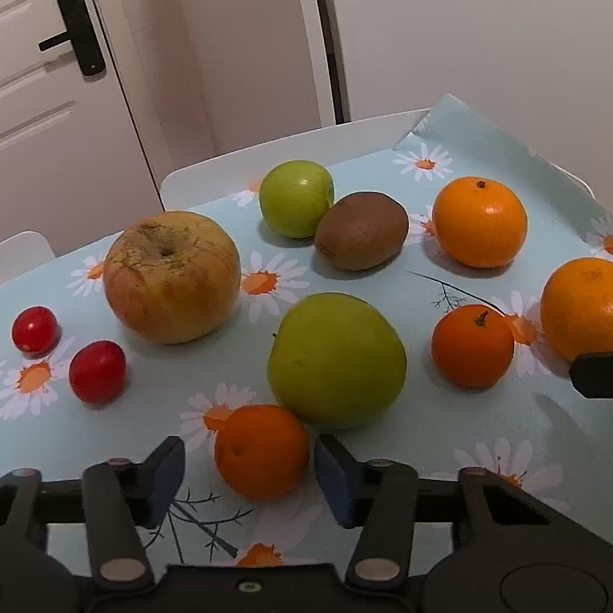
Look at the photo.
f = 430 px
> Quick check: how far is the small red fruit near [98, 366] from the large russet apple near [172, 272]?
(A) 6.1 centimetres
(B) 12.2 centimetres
A
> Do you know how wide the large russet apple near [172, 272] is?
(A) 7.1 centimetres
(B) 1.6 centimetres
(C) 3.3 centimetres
A
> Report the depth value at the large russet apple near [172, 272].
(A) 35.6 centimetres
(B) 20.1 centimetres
B
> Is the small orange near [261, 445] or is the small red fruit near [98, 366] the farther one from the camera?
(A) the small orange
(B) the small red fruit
B
